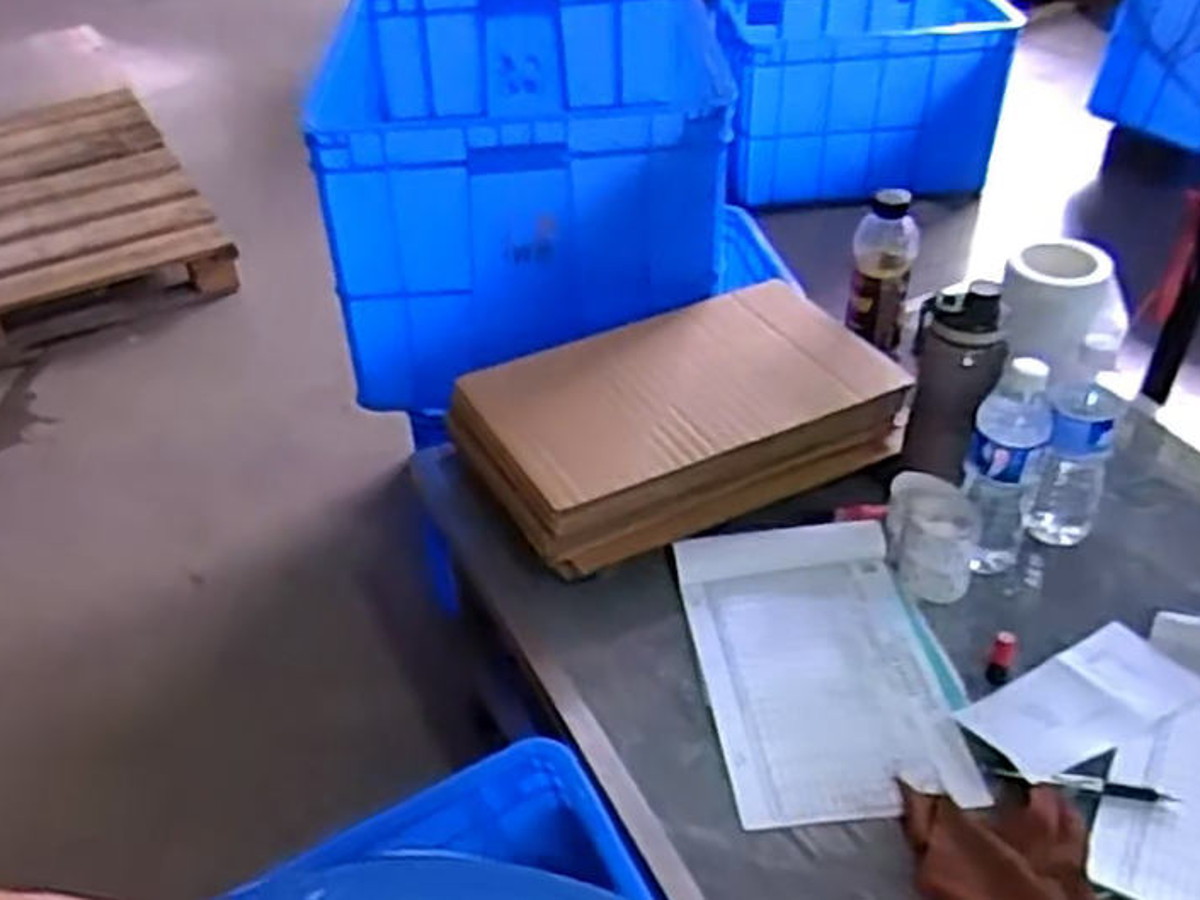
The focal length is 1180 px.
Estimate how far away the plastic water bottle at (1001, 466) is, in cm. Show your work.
Edge pixels: (1030, 357), (975, 574)
Actual span ≈ 20.5 cm
Span in pixels = sqrt((1030 - 975)^2 + (574 - 357)^2) = 224 px
Depth = focal length * actual span / span in pixels = 1180 * 20.5 / 224 = 108.0 cm
